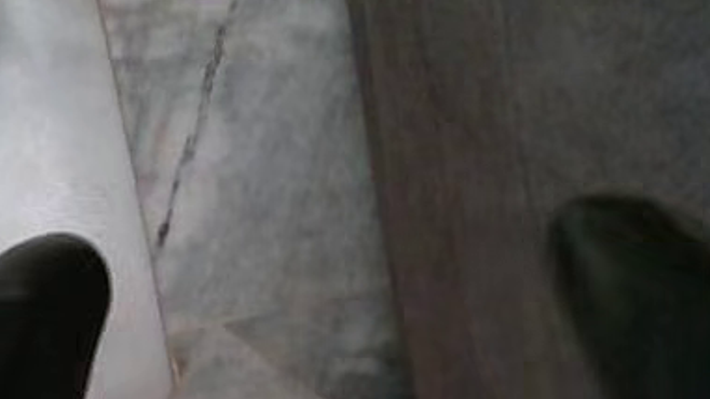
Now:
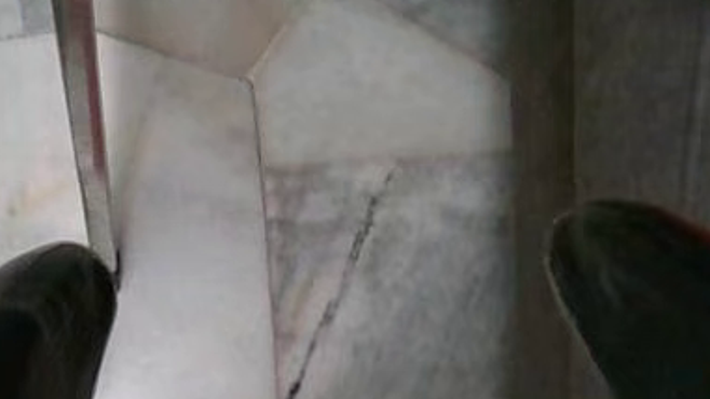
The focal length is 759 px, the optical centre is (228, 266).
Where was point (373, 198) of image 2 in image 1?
[220, 27]
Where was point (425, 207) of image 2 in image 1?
[275, 32]
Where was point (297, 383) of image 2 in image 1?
[165, 224]
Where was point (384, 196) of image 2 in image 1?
[231, 24]
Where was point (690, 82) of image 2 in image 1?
out of view
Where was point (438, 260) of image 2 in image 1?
[294, 84]
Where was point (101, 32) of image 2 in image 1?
out of view
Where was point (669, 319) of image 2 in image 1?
on the gripper
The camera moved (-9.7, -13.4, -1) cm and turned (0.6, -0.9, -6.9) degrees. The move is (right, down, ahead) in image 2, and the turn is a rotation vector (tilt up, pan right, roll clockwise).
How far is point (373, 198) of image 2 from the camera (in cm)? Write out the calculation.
Match in image 1: (220, 27)
Lens distortion: small
Without the rotation = (220, 27) rotated by (-0.6, 0.9, 6.9) degrees = (260, 37)
Shift in y = 37 - 198 = -161 px
Pixels from centre = 37 - 266 = -229 px
Depth = (focal length × move down - pixels from centre × move ahead) / shift = (759 × (-13.4) - (-229) × (-1)) / (-161) = (-10170.6 - 229) / (-161) = -10399.6 / (-161) = 64.6 cm
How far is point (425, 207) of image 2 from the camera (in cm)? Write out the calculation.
Match in image 1: (275, 32)
Lens distortion: small
Without the rotation = (275, 32) rotated by (-0.6, 0.9, 6.9) degrees = (314, 48)
Shift in y = 48 - 207 = -159 px
Pixels from centre = 48 - 266 = -218 px
Depth = (focal length × move down - pixels from centre × move ahead) / shift = (759 × (-13.4) - (-218) × (-1)) / (-159) = (-10170.6 - 218) / (-159) = -10388.6 / (-159) = 65.3 cm
